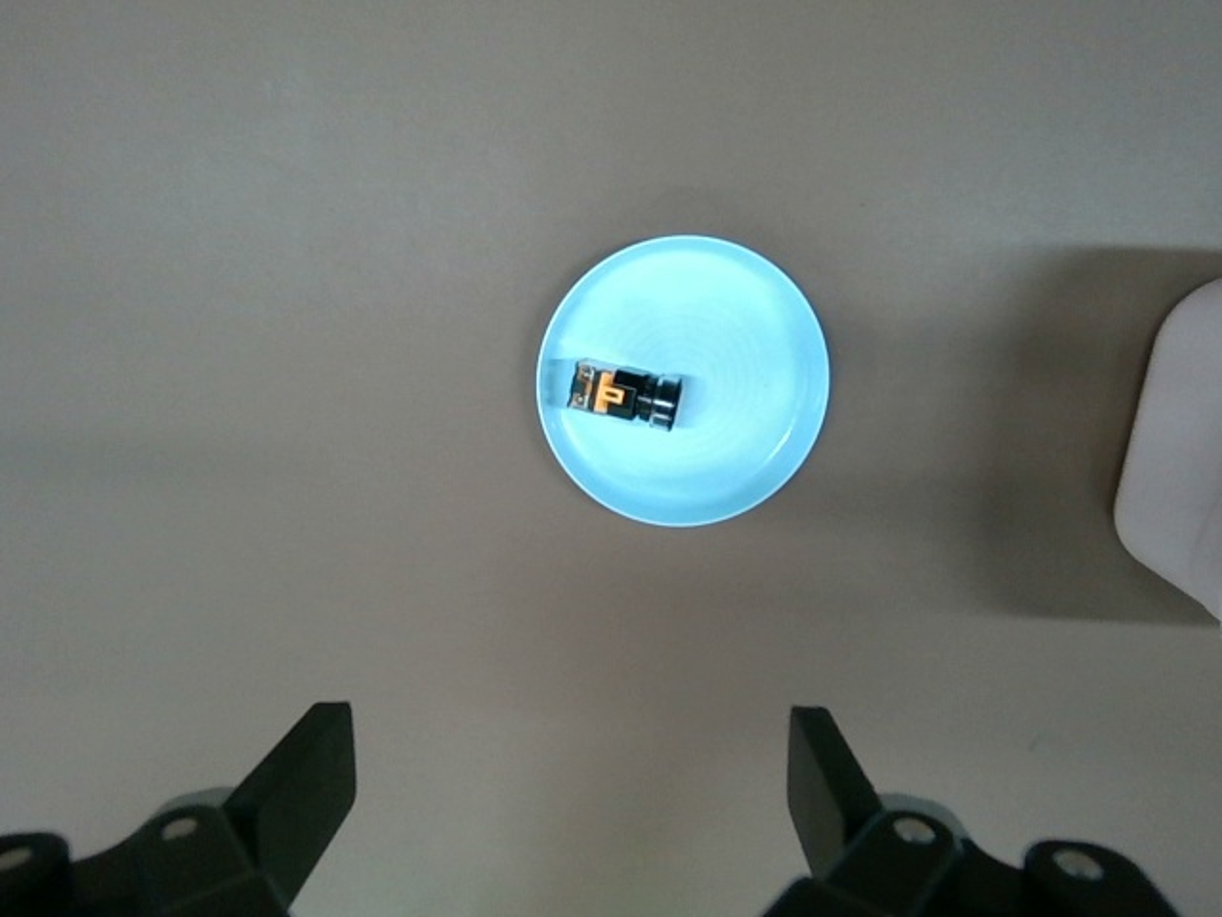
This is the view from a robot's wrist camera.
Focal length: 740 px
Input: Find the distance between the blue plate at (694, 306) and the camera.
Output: It's roughly 47.1 cm from the lens.
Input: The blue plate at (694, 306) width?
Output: My estimate is 18.5 cm.
